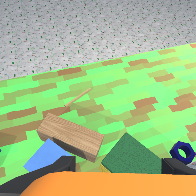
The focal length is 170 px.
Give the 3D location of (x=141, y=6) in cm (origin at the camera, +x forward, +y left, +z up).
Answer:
(245.9, -61.8, 129.4)

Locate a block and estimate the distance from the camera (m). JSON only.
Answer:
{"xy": [45, 156], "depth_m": 0.234}

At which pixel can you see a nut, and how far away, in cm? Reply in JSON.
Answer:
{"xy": [186, 150], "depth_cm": 29.6}

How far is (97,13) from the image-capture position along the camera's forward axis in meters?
2.26

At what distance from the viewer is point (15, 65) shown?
5.357ft

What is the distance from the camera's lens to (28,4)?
88.56 inches

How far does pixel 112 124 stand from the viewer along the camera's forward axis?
1.054ft

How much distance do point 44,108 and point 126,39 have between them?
185.4 cm

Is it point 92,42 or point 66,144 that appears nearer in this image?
point 66,144

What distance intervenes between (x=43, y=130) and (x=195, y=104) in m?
0.30

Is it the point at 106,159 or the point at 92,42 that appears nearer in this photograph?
the point at 106,159

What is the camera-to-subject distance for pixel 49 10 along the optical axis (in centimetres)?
221.3

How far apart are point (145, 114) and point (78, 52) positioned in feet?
5.18

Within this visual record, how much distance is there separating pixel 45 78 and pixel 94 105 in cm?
12.1

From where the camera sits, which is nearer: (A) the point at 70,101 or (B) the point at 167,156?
(B) the point at 167,156

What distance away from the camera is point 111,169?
23.6 cm

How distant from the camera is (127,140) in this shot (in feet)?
0.86

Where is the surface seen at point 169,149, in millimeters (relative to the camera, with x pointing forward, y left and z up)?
(303, -125, -90)

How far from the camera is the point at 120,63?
0.41m

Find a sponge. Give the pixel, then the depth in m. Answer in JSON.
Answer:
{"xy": [130, 158], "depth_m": 0.248}
